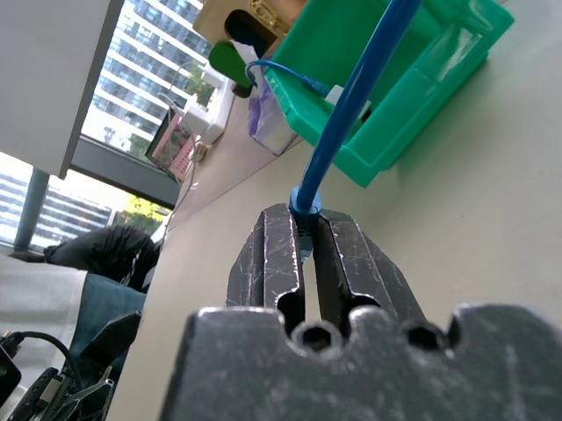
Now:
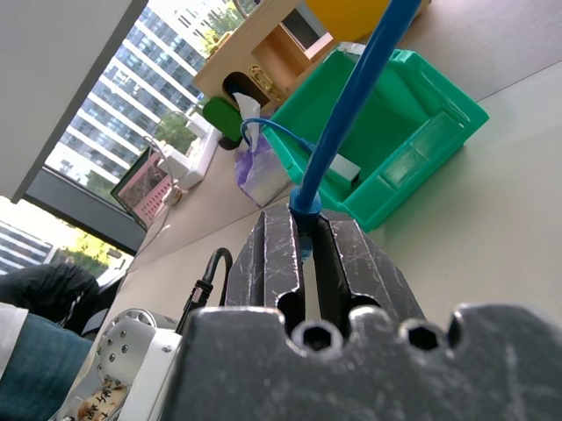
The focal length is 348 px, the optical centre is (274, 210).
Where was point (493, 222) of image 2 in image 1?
[520, 151]
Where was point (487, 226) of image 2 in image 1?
[513, 156]
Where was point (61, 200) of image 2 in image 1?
[104, 167]
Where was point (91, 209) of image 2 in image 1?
[133, 172]
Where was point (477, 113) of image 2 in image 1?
[500, 17]
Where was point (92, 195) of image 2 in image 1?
[132, 158]
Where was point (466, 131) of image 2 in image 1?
[486, 40]
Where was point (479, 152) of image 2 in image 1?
[508, 64]
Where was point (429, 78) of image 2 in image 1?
out of view
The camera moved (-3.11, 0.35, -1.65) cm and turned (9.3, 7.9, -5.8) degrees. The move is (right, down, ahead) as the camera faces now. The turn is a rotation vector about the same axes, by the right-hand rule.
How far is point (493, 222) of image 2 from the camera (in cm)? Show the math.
Same point in image 1: (520, 151)
Lens distortion: small
Without the rotation = (520, 151) rotated by (-9.3, -7.9, 5.8) degrees = (454, 231)
Parallax in x = 454 - 493 = -39 px
Pixels from centre = 454 - 274 = 180 px
Depth = (focal length × move right - pixels from centre × move ahead) / parallax = (348 × (-3.11) - 180 × (-1.65)) / (-39) = (-1082.28 - (-297)) / (-39) = -785.28 / (-39) = 20.1 cm
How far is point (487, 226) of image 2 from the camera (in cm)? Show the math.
Same point in image 1: (513, 156)
Lens distortion: small
Without the rotation = (513, 156) rotated by (-9.3, -7.9, 5.8) degrees = (448, 235)
Parallax in x = 448 - 487 = -39 px
Pixels from centre = 448 - 274 = 174 px
Depth = (focal length × move right - pixels from centre × move ahead) / parallax = (348 × (-3.11) - 174 × (-1.65)) / (-39) = (-1082.28 - (-287.1)) / (-39) = -795.18 / (-39) = 20.4 cm
